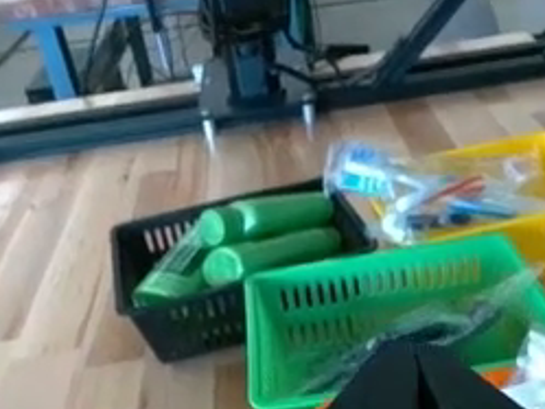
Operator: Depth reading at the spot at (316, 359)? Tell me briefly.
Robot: Around 40.9 cm.
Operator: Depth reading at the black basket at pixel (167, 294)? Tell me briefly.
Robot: Around 42.0 cm.
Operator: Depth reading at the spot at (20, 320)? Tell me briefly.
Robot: Around 51.6 cm.
